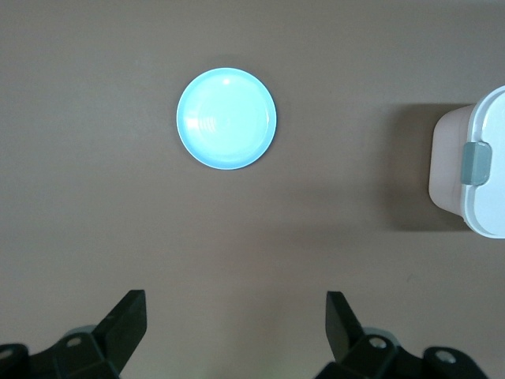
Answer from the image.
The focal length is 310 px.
Would a ruler show the light blue plate as wider than 30 centimetres?
a. Yes b. No
-> b. No
Camera distance of the light blue plate?
a. 224 centimetres b. 143 centimetres c. 58 centimetres d. 91 centimetres
-> c. 58 centimetres
